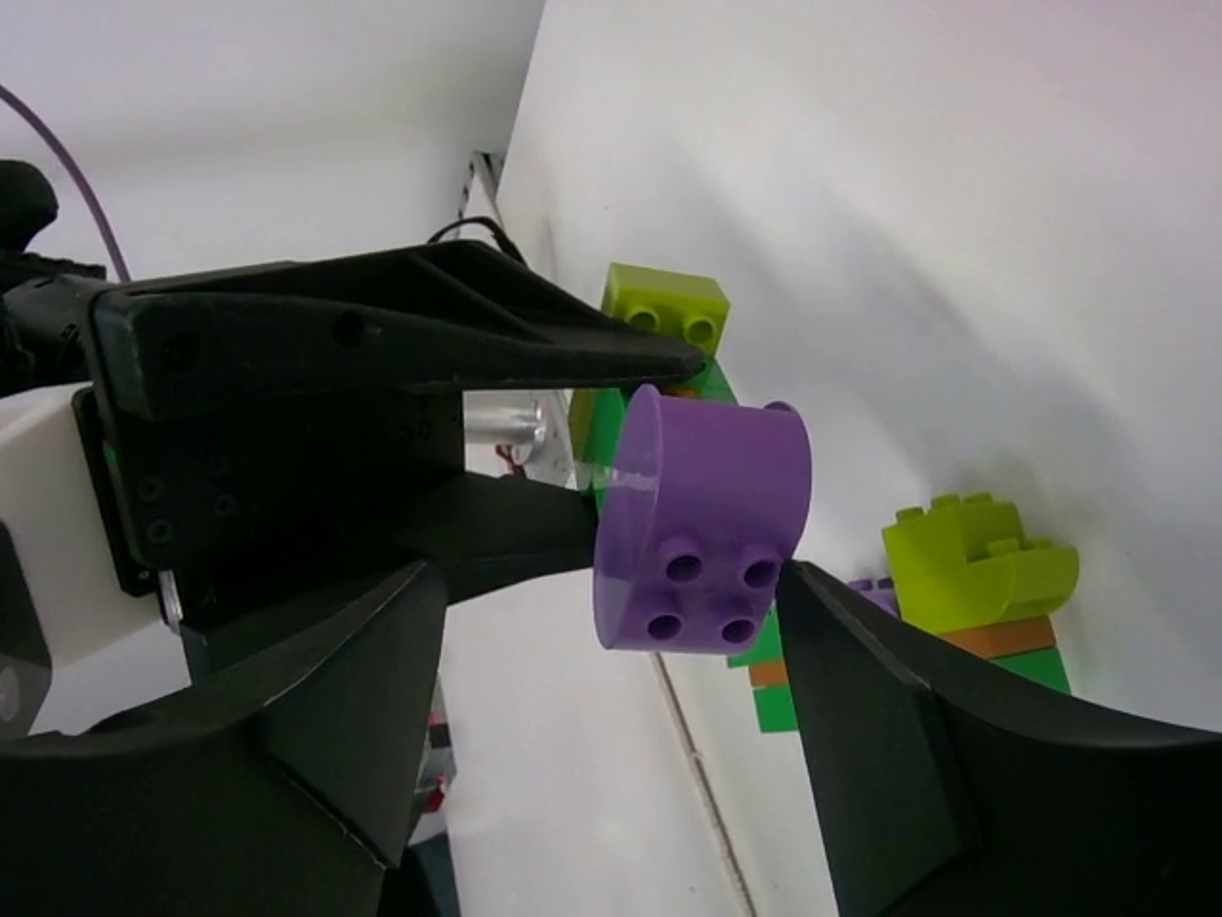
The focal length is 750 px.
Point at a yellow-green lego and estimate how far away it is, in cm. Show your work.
Position in the image: (961, 554)
Opposite edges: (972, 497), (994, 623)
Apparent size = √((994 − 972)² + (623 − 497)²) = 128 px
True size ≈ 4.1 cm
Depth = focal length × true size / apparent size = 750 × 4.1 / 128 = 24.0 cm
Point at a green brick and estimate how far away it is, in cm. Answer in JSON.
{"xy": [774, 702], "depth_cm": 31.7}
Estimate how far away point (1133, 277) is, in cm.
21.6
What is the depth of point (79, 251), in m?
0.74
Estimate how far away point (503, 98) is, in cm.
78.0
